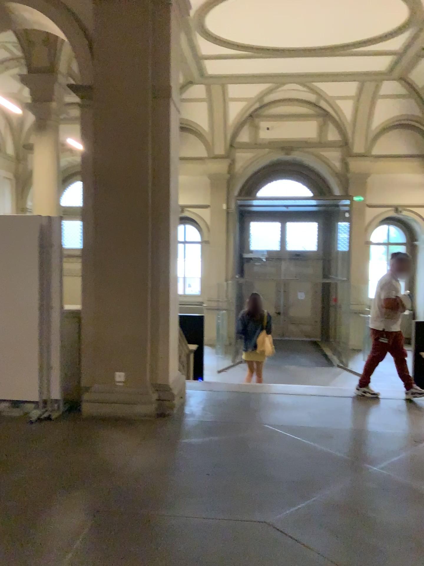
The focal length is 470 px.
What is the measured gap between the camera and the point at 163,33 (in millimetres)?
4598

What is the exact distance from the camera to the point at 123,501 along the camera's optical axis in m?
2.96

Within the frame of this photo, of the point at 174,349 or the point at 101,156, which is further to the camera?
the point at 174,349

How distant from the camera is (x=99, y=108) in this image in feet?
14.8

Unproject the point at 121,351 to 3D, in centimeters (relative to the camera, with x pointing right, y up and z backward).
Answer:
(-90, -69, -461)

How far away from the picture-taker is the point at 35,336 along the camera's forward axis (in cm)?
459

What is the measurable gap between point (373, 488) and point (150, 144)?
348 centimetres

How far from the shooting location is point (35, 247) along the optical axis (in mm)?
4535

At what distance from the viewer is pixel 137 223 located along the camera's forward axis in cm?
454

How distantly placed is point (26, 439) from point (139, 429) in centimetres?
94

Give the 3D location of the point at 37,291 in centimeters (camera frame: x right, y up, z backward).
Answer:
(-170, -10, -456)

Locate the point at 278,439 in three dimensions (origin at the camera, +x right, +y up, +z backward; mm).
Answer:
(551, -1335, -3971)

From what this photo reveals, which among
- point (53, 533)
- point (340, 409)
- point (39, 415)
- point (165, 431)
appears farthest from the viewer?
point (340, 409)

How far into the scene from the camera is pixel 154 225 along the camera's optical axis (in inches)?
181

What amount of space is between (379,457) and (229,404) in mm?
1673

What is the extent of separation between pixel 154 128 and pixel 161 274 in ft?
4.65

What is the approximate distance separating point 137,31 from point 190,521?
166 inches

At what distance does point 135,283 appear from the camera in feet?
15.0

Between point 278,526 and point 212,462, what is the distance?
901 millimetres

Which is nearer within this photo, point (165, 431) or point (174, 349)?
point (165, 431)

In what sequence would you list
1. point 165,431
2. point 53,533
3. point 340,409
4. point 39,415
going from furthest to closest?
1. point 340,409
2. point 39,415
3. point 165,431
4. point 53,533

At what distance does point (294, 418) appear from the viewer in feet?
14.8

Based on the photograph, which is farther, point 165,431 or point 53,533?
point 165,431
